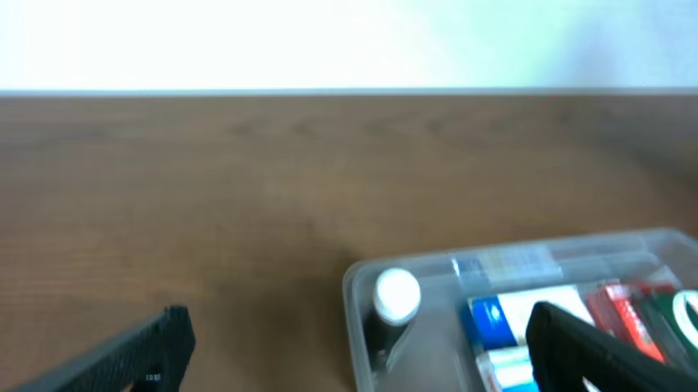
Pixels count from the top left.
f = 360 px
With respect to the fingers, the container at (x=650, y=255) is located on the right.
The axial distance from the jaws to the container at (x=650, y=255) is 8 in.
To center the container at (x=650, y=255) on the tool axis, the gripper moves 11 in right and 5 in down.
